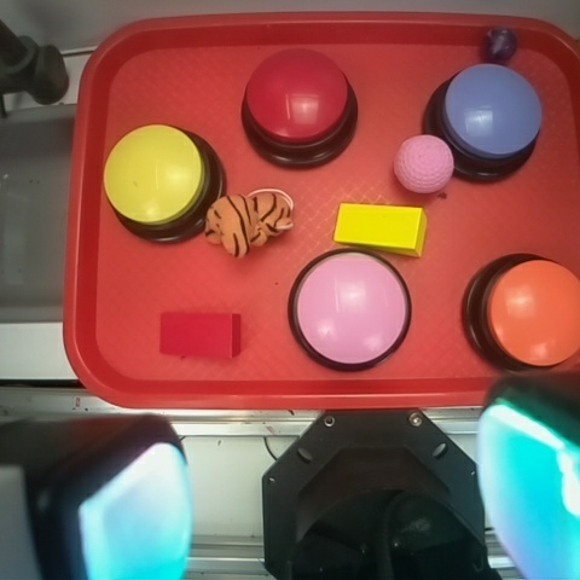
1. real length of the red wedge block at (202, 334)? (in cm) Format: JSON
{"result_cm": 6.0}
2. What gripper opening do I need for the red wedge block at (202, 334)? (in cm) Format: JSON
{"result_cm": 3.1}
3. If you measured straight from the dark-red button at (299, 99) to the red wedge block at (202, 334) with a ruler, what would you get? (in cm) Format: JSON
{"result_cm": 17.4}
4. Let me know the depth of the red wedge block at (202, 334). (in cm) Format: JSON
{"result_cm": 27.5}
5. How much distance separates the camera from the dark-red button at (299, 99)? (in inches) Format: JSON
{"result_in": 10.6}
